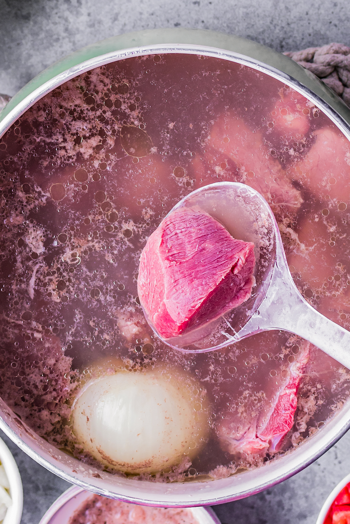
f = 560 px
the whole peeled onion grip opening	0.083m.
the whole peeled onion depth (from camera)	0.338m.
